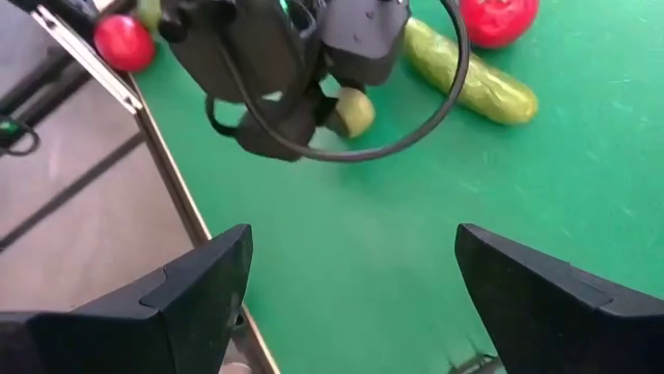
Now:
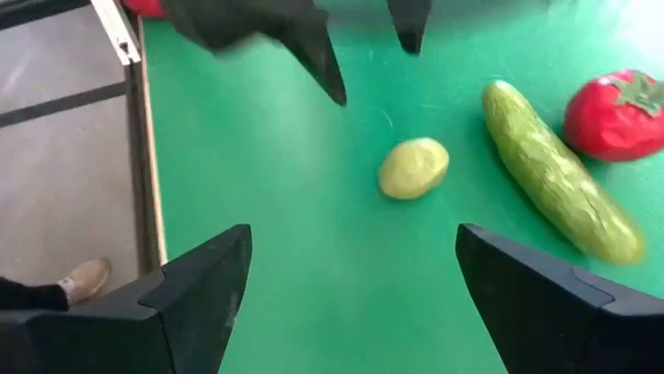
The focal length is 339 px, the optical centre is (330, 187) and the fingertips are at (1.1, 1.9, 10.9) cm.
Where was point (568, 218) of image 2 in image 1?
[474, 100]
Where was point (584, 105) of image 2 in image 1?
[462, 12]
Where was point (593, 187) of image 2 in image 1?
[485, 70]
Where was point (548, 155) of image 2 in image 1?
[447, 59]
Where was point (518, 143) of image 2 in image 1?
[423, 59]
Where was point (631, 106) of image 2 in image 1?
[490, 0]
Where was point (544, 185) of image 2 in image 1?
[450, 82]
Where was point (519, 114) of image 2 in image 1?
[419, 37]
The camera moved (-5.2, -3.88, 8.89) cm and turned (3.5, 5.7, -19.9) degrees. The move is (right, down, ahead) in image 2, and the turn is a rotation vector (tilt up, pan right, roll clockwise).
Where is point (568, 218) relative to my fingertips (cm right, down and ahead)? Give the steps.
In image 1: (474, 100)
Lens distortion: small
With the camera's turn undone = (474, 100) rotated by (-3.5, -5.7, 19.9) degrees = (451, 170)
Parallax in x = 451 - 568 = -117 px
Pixels from centre = 451 - 330 = 121 px
Depth = (focal length · move right - pixels from centre · move ahead) / parallax = (339 · (-5.2) - 121 · 8.89) / (-117) = (-1762.8 - 1075.69) / (-117) = -2838.49 / (-117) = 24.3 cm
Right of the camera ≈ 17.3 cm
Down from the camera ≈ 2.3 cm
From the fingertips = (right, down, depth) - fingertips = (17.3, 2.3, 24.3) - (1.1, 1.9, 10.9) = (16.2, 0.4, 13.4) cm
Between the fingers? no
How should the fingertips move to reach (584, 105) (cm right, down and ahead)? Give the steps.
In image 1: (462, 12)
Lens distortion: small
With the camera's turn undone = (462, 12) rotated by (-3.5, -5.7, 19.9) degrees = (467, 89)
Parallax in x = 467 - 584 = -117 px
Pixels from centre = 467 - 330 = 137 px
Depth = (focal length · move right - pixels from centre · move ahead) / parallax = (339 · (-5.2) - 137 · 8.89) / (-117) = (-1762.8 - 1217.93) / (-117) = -2980.73 / (-117) = 25.5 cm
Right of the camera ≈ 19.4 cm
Down from the camera ≈ -6.2 cm
From the fingertips = (right, down, depth) - fingertips = (19.4, -6.2, 25.5) - (1.1, 1.9, 10.9) = (18.3, -8.1, 14.6) cm
Between the fingers? no
